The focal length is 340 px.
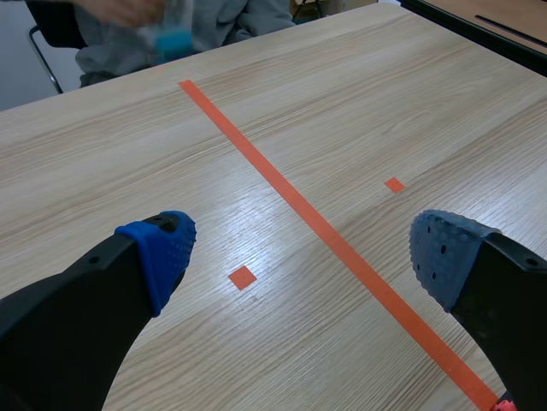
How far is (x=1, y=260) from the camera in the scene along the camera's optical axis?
1.039 feet

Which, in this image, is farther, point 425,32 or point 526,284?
point 425,32

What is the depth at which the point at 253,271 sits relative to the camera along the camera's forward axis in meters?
0.33

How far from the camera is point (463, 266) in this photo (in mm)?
92

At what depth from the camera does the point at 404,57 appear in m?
0.58

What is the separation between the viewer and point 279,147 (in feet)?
1.41

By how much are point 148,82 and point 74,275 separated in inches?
19.38

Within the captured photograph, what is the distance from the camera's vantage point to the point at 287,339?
290 mm

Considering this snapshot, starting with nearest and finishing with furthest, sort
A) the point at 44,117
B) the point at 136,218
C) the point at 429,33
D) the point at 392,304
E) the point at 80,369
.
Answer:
the point at 80,369, the point at 392,304, the point at 136,218, the point at 44,117, the point at 429,33

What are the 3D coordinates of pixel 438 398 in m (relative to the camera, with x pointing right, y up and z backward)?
(0.131, -0.150, -0.268)

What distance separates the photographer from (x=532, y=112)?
505 mm

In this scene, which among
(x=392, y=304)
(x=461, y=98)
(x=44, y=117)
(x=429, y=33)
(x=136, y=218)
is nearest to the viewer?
(x=392, y=304)

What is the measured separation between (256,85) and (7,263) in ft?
1.25

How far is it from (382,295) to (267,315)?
0.11m

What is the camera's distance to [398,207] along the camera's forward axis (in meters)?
0.38

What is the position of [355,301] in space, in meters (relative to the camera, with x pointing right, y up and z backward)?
(0.074, -0.084, -0.313)

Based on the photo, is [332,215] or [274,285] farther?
[332,215]

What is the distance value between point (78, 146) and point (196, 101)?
0.539ft

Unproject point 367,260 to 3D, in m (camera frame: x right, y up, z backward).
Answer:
(0.091, -0.049, -0.340)

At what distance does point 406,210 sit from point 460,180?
3.71 inches

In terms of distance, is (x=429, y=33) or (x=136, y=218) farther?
(x=429, y=33)

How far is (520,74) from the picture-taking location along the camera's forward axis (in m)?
0.56

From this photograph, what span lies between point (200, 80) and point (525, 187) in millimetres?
466
